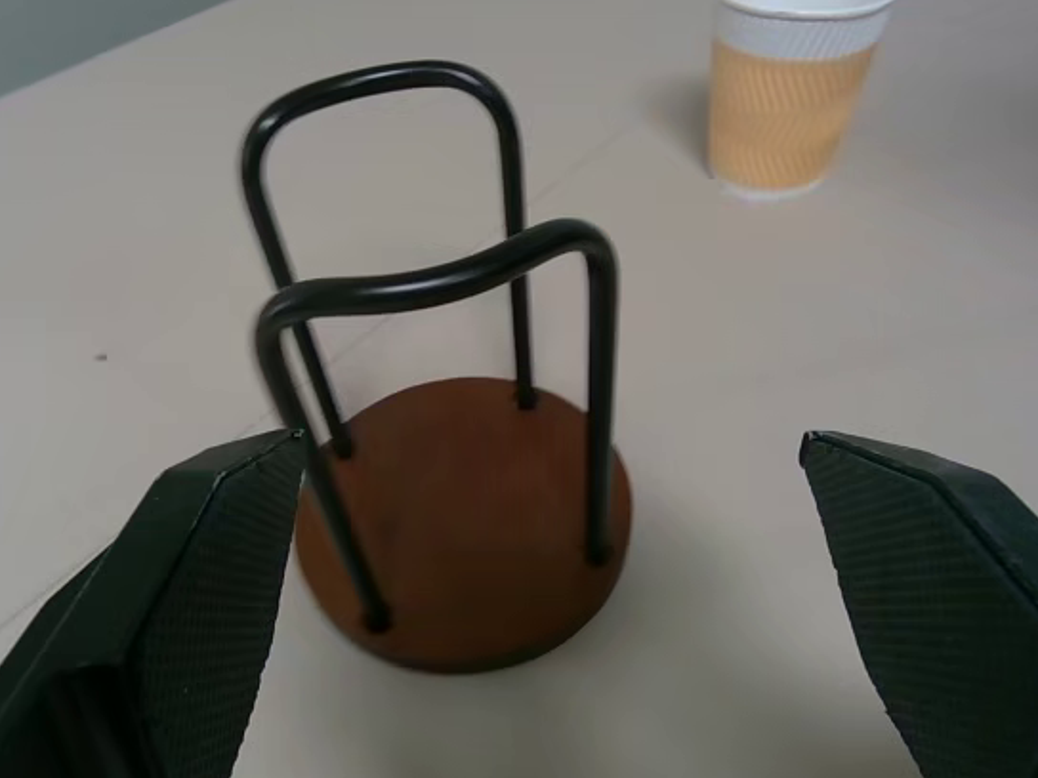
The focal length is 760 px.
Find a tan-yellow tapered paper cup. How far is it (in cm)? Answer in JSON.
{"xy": [802, 16], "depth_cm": 29.7}
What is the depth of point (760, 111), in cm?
33.1
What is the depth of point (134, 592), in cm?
6.4
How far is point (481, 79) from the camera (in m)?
0.180
